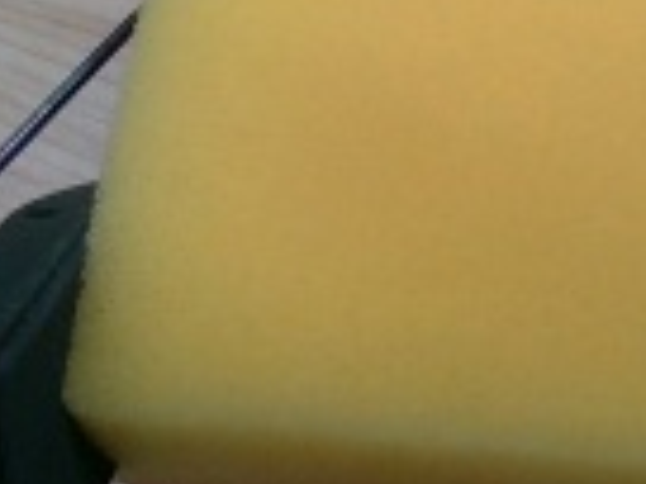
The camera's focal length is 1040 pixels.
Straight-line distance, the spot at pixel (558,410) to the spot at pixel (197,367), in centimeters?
2.6
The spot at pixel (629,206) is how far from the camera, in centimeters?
7.8
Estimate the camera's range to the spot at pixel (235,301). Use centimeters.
7.7
